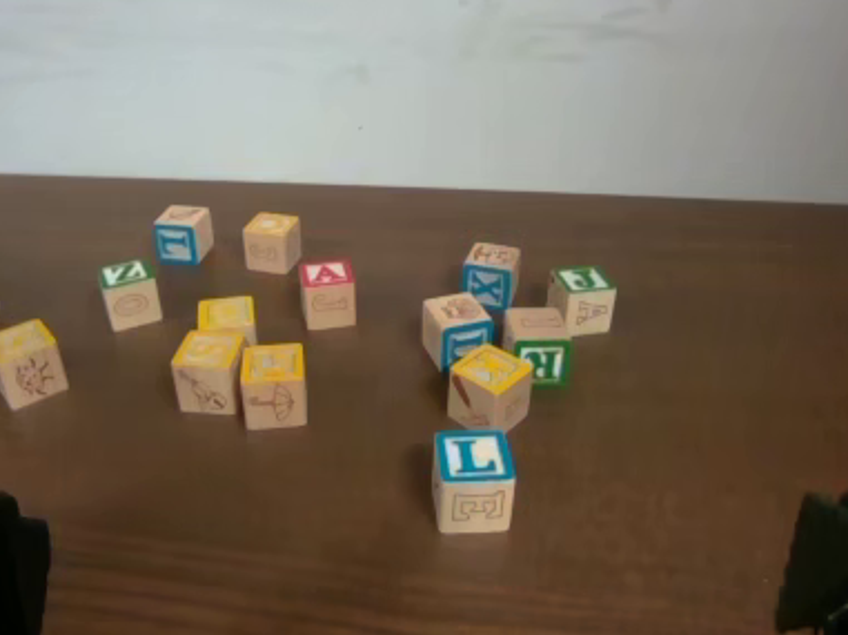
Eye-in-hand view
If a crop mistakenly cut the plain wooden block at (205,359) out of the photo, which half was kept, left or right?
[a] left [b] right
b
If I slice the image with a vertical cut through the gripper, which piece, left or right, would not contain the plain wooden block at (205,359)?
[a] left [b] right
b
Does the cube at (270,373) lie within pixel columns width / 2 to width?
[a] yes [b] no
b
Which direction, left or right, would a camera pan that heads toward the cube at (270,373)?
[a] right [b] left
b
